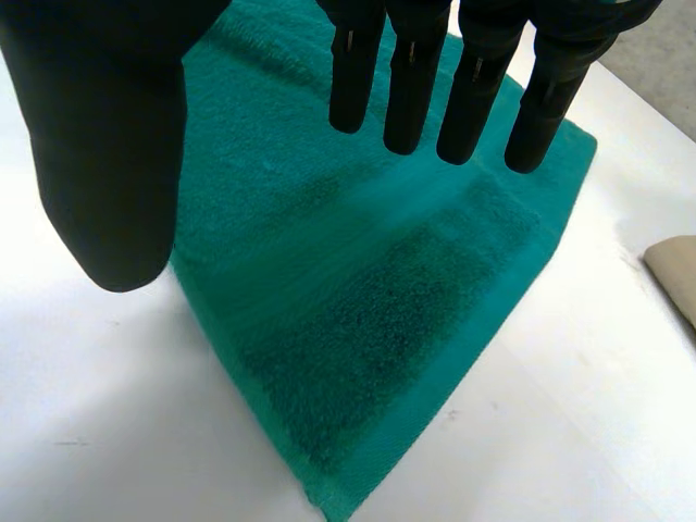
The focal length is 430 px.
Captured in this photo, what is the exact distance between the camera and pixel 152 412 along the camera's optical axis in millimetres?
149

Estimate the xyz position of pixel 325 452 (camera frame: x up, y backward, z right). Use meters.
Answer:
(-0.072, -0.158, -0.007)

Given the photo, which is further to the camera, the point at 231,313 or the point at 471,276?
the point at 471,276

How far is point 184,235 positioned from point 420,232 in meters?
0.123

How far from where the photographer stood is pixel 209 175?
20.7cm

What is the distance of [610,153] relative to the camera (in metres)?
0.401

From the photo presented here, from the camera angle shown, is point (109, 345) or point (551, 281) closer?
point (109, 345)

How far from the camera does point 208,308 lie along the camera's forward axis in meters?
0.172

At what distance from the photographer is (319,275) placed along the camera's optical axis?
19.9 cm

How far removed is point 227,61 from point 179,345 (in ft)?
0.576

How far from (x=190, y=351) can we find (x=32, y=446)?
0.181ft

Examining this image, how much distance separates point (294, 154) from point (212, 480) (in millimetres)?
160

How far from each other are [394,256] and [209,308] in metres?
0.096

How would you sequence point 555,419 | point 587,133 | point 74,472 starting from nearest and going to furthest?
point 74,472 < point 555,419 < point 587,133

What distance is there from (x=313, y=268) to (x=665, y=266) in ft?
0.814

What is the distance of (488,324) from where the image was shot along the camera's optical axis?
0.714 feet

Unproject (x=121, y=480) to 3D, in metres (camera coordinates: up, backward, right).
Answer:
(-0.073, -0.138, -0.073)

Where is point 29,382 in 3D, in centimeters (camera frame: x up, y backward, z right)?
(-4.2, -14.3, -10.6)

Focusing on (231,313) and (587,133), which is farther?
(587,133)

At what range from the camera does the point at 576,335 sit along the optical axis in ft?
0.773

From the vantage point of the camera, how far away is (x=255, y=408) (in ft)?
0.523

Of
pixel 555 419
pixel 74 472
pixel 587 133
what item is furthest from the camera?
pixel 587 133

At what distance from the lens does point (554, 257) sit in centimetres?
26.8
